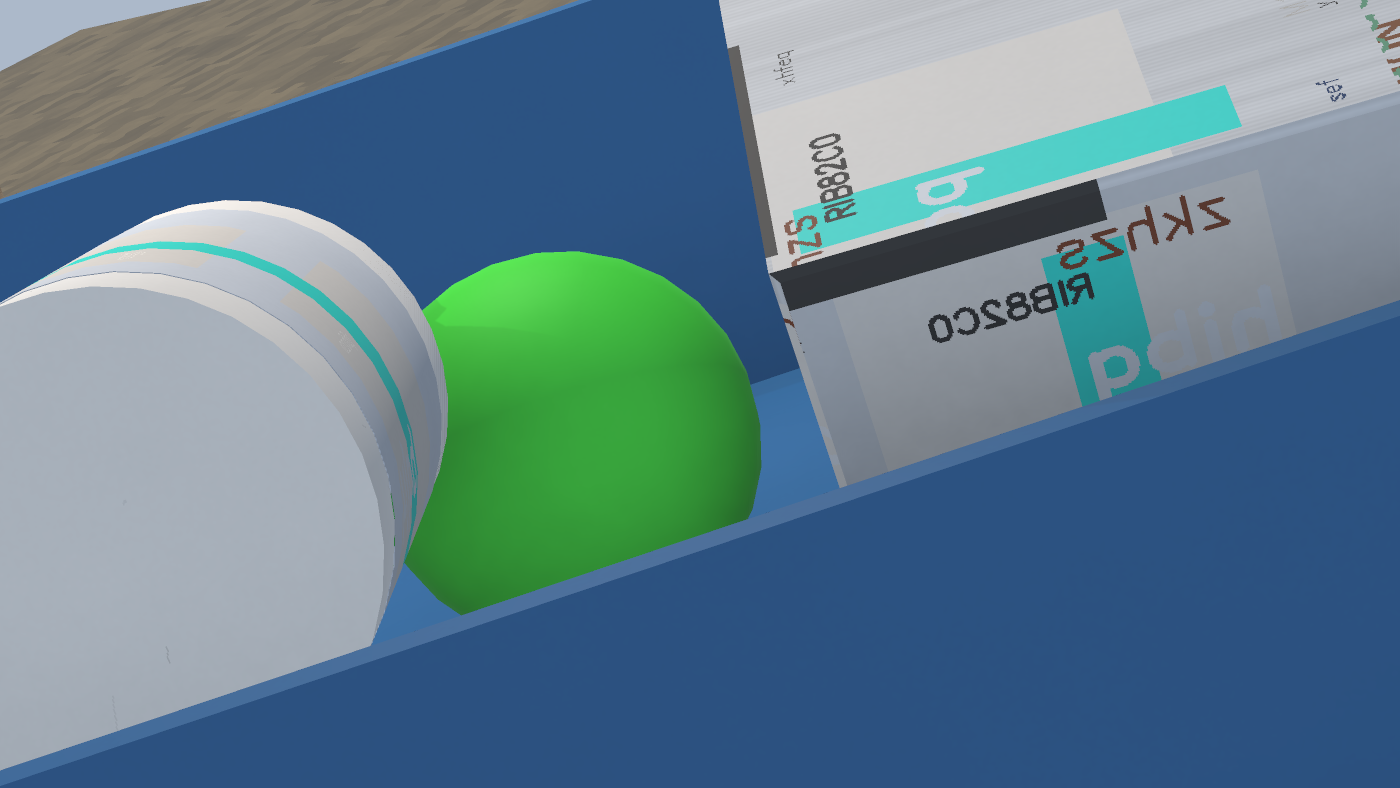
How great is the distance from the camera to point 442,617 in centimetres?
56.3

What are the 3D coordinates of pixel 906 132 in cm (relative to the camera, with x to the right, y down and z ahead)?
(1.9, -2.4, 34.0)

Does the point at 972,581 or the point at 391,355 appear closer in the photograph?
the point at 972,581

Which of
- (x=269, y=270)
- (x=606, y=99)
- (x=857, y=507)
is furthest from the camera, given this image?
(x=606, y=99)

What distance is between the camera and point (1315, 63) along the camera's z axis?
329mm

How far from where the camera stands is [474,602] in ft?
1.677

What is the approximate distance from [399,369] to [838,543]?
0.115 m

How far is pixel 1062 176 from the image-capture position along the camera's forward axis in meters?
0.326

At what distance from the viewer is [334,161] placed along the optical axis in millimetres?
612

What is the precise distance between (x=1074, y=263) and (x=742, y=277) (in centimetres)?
29.4

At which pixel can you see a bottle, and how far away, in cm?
(203, 466), 36.5 cm

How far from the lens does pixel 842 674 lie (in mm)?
326

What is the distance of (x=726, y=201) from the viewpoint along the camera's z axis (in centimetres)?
61.7

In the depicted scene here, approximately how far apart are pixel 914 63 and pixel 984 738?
2.62 inches

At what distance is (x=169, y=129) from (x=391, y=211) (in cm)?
491.2

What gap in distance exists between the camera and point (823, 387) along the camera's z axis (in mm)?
333

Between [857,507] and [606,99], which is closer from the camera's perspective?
[857,507]

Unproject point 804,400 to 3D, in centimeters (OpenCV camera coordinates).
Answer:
(1.7, 0.1, 60.7)
